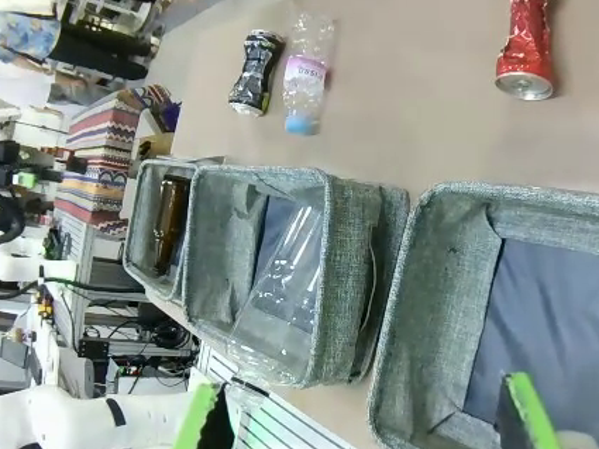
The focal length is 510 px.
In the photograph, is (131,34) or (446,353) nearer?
(446,353)

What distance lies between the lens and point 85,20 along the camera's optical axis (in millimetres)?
4474

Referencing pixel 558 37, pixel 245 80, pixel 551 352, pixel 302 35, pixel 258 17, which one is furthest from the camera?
pixel 258 17

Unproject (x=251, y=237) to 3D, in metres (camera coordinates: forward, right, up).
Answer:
(0.729, -0.069, -0.018)

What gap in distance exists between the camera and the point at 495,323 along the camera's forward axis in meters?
0.407

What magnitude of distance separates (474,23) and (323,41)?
254mm

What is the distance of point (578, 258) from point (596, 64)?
0.173 m

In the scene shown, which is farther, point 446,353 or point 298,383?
point 298,383

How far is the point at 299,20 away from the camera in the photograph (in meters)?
0.705

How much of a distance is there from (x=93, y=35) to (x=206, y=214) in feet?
13.348

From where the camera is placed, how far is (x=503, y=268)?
410mm

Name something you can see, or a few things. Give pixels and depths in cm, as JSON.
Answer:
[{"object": "red can", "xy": [526, 11], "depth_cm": 39.1}]

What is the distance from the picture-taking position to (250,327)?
2.242 ft

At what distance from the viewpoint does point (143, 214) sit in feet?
3.289

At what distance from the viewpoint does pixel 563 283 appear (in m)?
0.364

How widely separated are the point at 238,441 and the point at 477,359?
691 mm

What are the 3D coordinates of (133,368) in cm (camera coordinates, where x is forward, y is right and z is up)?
(257.3, -90.9, -76.1)

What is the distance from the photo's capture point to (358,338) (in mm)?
514
